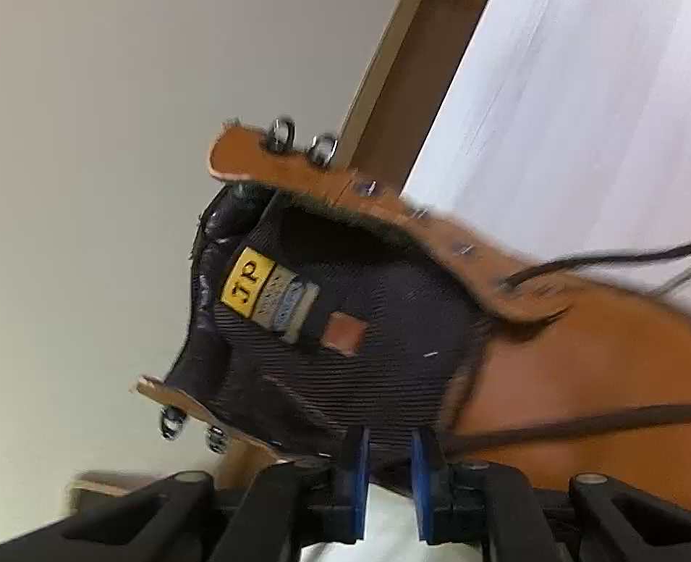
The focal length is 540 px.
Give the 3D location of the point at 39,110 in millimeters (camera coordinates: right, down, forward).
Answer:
(-959, -544, 1412)

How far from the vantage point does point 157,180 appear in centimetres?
166.7

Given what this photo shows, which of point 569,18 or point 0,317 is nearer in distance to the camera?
point 569,18

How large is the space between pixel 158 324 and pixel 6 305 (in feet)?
1.857

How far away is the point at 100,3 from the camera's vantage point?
1376mm

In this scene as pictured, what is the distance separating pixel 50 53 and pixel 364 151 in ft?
3.692

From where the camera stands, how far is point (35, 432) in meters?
1.732

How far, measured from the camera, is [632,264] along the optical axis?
24.7 cm

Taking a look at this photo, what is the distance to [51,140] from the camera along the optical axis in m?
1.464

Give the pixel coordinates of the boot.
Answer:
(635,375)

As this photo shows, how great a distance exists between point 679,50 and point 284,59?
5.337 feet

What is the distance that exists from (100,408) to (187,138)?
1.029 metres

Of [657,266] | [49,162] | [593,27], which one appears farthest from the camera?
[49,162]

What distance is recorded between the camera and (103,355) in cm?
177.4

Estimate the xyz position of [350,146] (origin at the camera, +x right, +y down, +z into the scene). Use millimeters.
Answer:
(14, -485, 1890)

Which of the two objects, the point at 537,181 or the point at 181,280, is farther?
the point at 181,280

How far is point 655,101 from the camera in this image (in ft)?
0.829

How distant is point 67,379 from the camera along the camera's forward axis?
1737mm
